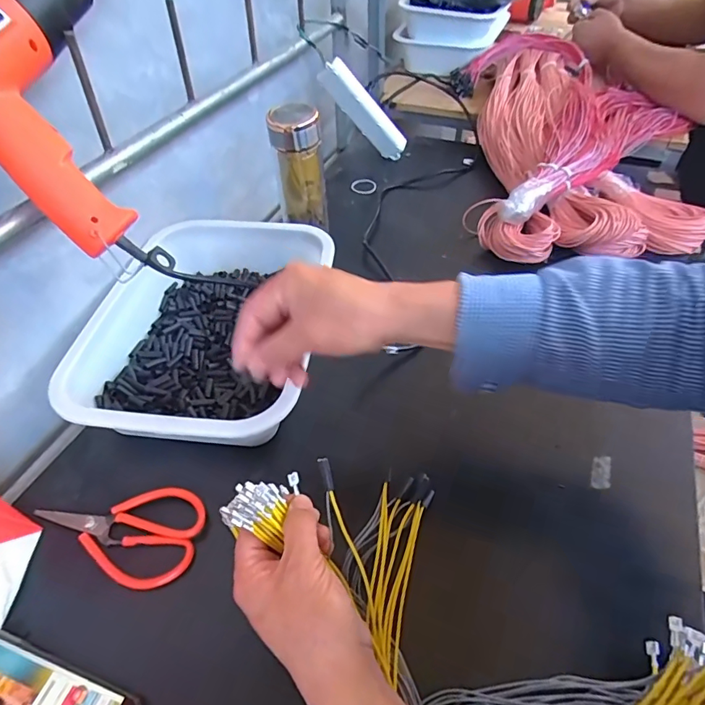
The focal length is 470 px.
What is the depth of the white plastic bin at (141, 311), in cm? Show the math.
Endpoints: (47, 389), (300, 391)
Actual size ≈ 29.5 cm
Size in the image = √((300 - 47)² + (391 - 389)²) = 253 px
Depth = focal length · actual size / size in the image = 470 · 29.5 / 253 = 54.8 cm
